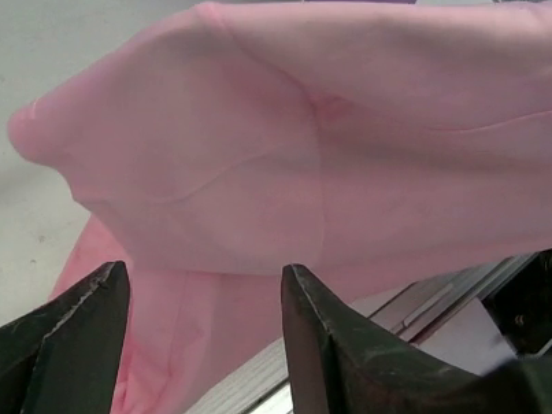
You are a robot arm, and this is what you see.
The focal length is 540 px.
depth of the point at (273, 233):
10.4 inches
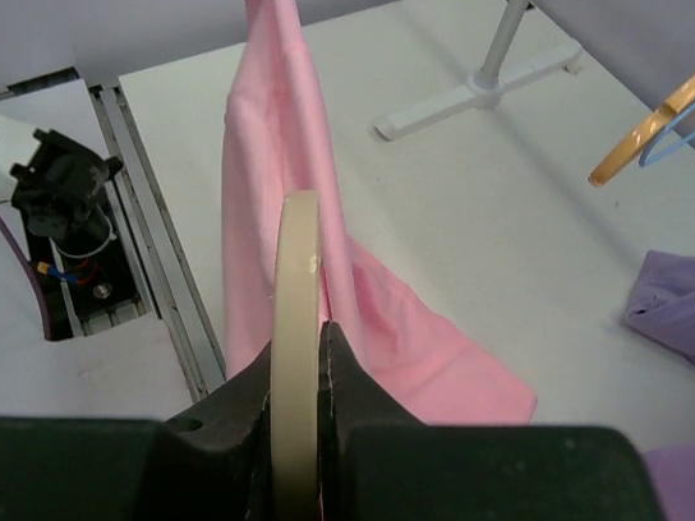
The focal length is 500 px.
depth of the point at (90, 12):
27.2 inches
